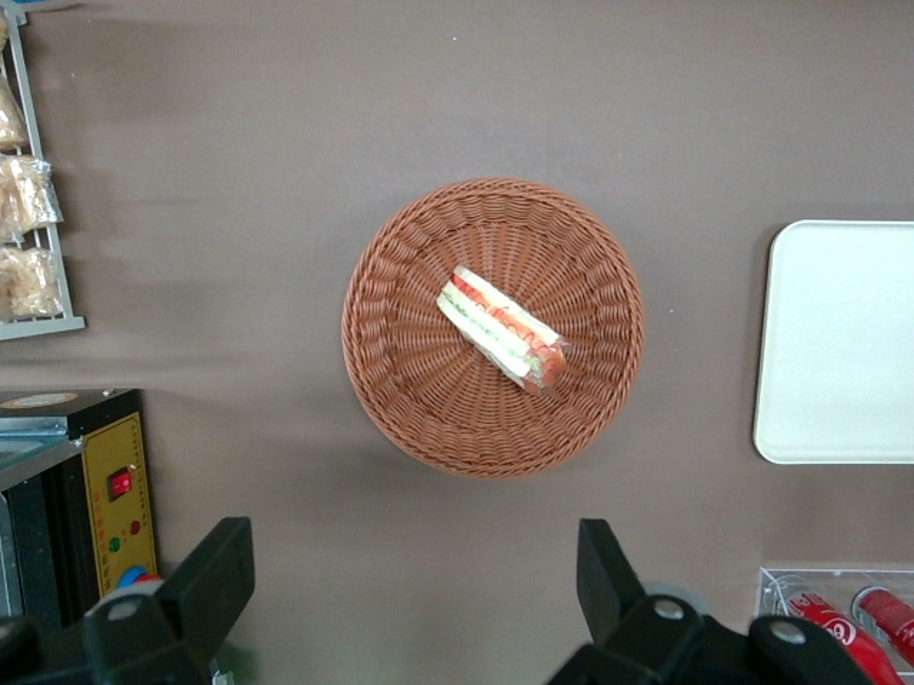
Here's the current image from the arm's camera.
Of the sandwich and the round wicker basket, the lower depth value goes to the sandwich.
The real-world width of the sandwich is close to 5 centimetres.
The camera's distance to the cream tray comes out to 60 centimetres.
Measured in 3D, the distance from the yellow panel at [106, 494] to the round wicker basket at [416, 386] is 31 centimetres.
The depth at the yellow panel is 52 centimetres.
